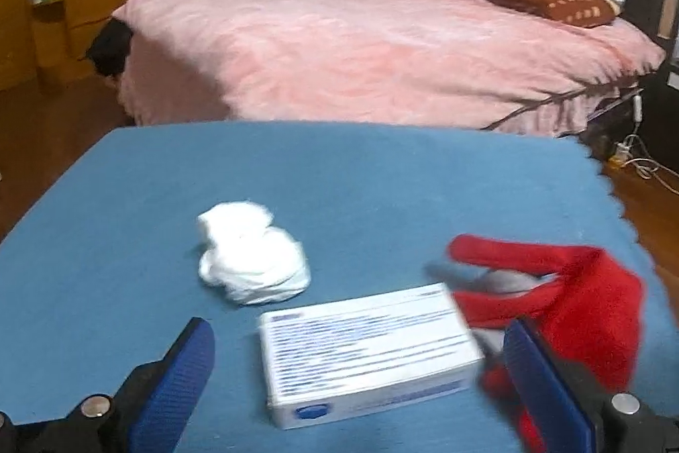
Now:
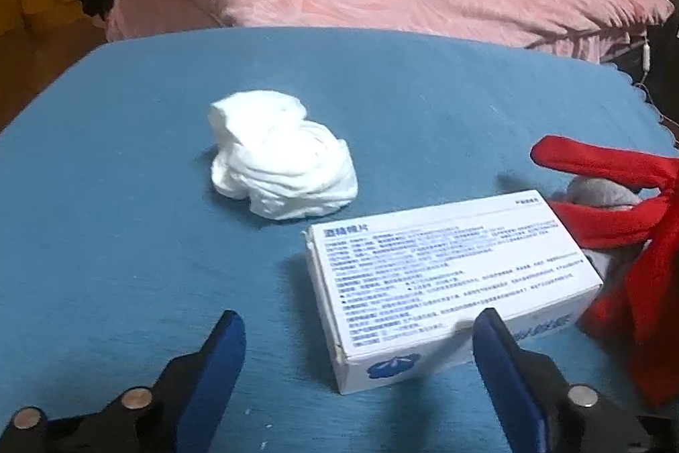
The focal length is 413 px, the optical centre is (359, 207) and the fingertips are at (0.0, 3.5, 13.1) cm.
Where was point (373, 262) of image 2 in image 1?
[302, 340]
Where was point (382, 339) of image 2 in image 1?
[301, 393]
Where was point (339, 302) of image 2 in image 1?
[274, 367]
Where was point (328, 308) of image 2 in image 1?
[268, 370]
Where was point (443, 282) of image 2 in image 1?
[350, 356]
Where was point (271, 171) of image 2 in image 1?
[238, 271]
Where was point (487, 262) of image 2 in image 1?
[386, 341]
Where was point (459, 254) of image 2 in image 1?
[366, 335]
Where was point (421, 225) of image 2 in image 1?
[342, 314]
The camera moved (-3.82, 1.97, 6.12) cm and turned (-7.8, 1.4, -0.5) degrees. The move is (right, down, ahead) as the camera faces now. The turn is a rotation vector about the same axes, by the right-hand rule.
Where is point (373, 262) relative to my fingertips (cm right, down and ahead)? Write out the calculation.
Match in image 1: (302, 340)
Lens distortion: small
Corrected for the turn = (302, 340) rotated by (7.8, -1.4, 0.5) degrees = (293, 280)
Shift in x = 293 - 373 = -80 px
Pixels from centre = 293 - 359 = -66 px
Depth = (focal length * move right - pixels from centre * move ahead) / shift = (413 * (-3.82) - (-66) * 6.12) / (-80) = (-1577.66 - (-403.92)) / (-80) = -1173.74 / (-80) = 14.7 cm
Right of the camera = (x - centre x) * depth / focal length = (373 - 359) * 14.7 / 413 = 0.5 cm
Down from the camera = (y - centre y) * depth / focal length = (262 - 207) * 14.7 / 413 = 2.0 cm
Offset = (right, down, depth) - fingertips = (0.5, 2.0, 14.7) - (0.0, 3.5, 13.1) = (0.5, -1.5, 1.6) cm
If I closed now, would that point be between the fingertips? no
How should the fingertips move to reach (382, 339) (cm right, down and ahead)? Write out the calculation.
Match in image 1: (301, 393)
Lens distortion: too large to triangulate
Depth by eye ≈ 11.8 cm
Right of the camera = (x - centre x) * depth / focal length = (382 - 359) * 11.8 / 413 = 0.7 cm
Down from the camera = (y - centre y) * depth / focal length = (339 - 207) * 11.8 / 413 = 3.8 cm
Offset = (right, down, depth) - fingertips = (0.7, 3.8, 11.8) - (0.0, 3.5, 13.1) = (0.7, 0.3, -1.3) cm
If I closed now, would that point be between the fingertips? yes
